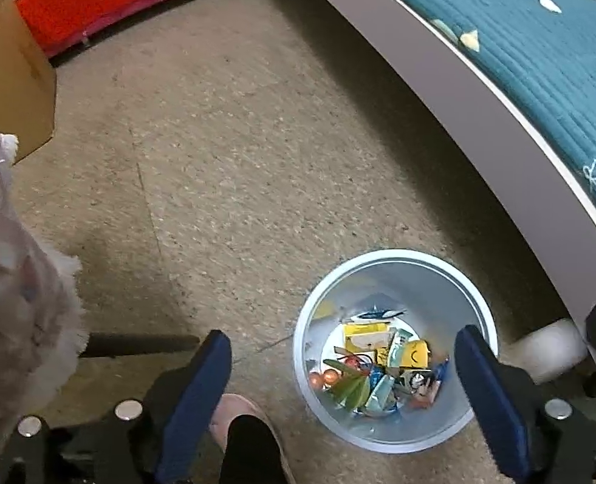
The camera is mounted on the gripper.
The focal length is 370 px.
Input: What's the camera's distance to the pale blue trash bin at <438, 296> in centimetres?
Output: 48.8
